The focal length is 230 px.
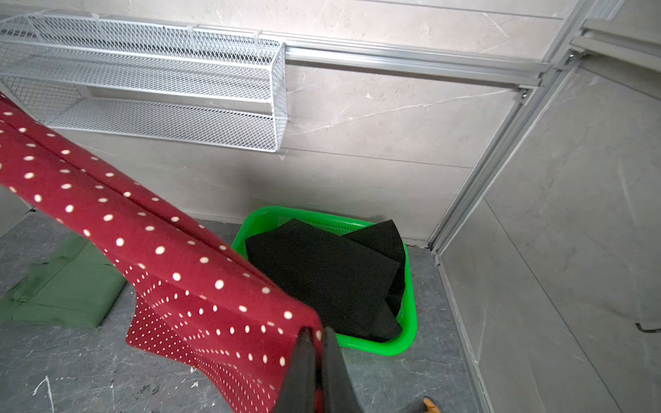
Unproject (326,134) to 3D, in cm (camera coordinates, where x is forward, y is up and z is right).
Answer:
(49.0, 14.2, 1.6)

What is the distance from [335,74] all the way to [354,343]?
43.2cm

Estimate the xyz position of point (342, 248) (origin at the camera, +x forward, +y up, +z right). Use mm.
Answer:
(479, -81, 49)

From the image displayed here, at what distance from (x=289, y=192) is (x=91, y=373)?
19.00 inches

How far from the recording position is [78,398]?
0.379 meters

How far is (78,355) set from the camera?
1.371 feet

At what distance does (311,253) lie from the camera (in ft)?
1.533

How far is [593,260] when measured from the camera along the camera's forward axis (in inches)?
12.37

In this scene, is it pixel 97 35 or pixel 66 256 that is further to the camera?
pixel 66 256

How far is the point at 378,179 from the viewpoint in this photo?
0.552 metres

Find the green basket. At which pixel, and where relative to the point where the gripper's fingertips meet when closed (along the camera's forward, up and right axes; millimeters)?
[407, 343], offset (287, -160, 146)

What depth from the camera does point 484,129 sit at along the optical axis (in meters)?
0.456

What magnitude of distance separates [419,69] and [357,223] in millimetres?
314

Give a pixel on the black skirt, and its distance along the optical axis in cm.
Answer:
[322,279], 43.5 cm

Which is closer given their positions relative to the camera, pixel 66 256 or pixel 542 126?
pixel 542 126

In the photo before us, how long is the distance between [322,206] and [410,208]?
228 millimetres

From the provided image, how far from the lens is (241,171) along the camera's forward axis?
567 mm

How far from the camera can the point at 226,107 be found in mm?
463

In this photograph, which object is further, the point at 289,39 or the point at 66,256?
the point at 66,256
